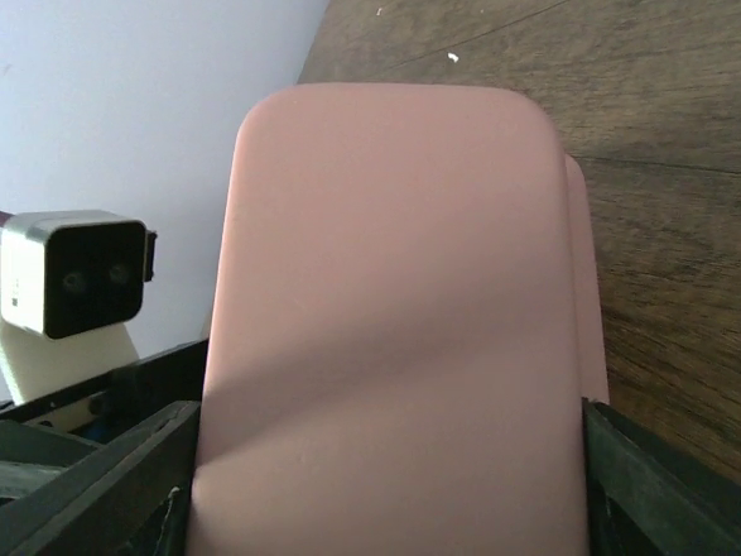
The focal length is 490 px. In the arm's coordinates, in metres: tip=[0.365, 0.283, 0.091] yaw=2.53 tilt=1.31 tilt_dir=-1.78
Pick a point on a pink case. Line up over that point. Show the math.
Pink case: at (407, 338)
Spot straight below the gripper: (389, 430)
Gap right in the picture ≈ 0.016 m
Gap up in the picture ≈ 0.010 m
Picture right, in the arm's axes = (cos(yaw), sin(yaw)) = (cos(2.53), sin(2.53)) = (-0.819, 0.574)
Picture up, in the arm's axes = (-sin(yaw), cos(yaw)) = (-0.574, -0.819)
Move = gap right · picture right + gap up · picture up = 0.016 · (-0.819, 0.574) + 0.010 · (-0.574, -0.819) = (-0.019, 0.001) m
Target = tip + move = (0.365, 0.283) + (-0.019, 0.001) = (0.346, 0.284) m
Length of the move = √((-0.019)² + 0.001²) = 0.019 m
Already lined up (within 0.02 m)? 0.019 < 0.02, so yes
